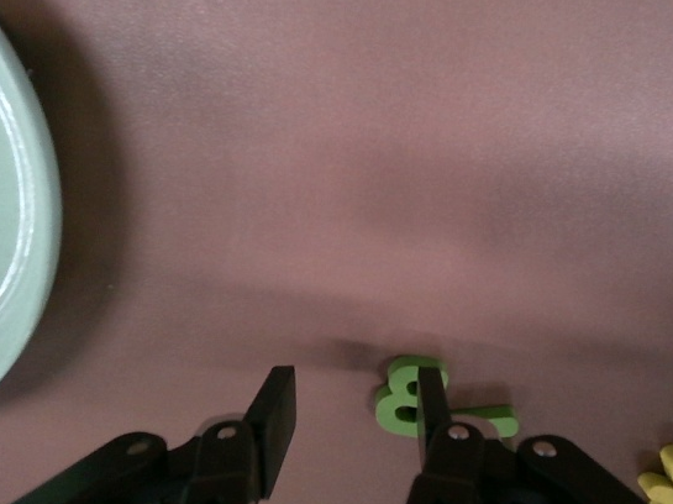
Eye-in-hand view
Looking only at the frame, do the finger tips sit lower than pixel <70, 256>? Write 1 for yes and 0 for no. 1
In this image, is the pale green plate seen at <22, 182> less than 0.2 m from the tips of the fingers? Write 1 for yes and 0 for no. 1
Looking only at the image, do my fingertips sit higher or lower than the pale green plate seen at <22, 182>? lower
